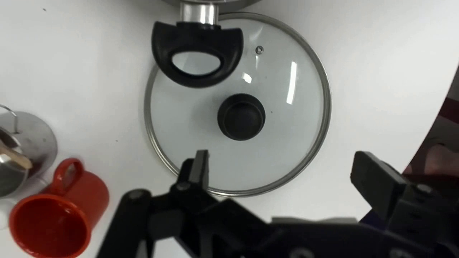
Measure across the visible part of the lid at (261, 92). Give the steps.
True size ≈ 25.3 cm
Edge pixels: (167, 166), (314, 52)
Size in pixels = √((314 - 167)² + (166 - 52)²) = 186 px
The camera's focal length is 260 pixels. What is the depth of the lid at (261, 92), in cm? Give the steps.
Distance from the camera = focal length × true size / size in pixels = 260 × 25.3 / 186 = 35.4 cm
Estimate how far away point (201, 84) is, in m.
0.247
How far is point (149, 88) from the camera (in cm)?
34.6
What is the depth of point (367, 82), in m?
0.355
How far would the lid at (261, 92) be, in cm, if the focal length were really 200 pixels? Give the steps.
Distance from the camera = focal length × true size / size in pixels = 200 × 25.3 / 186 = 27.2 cm
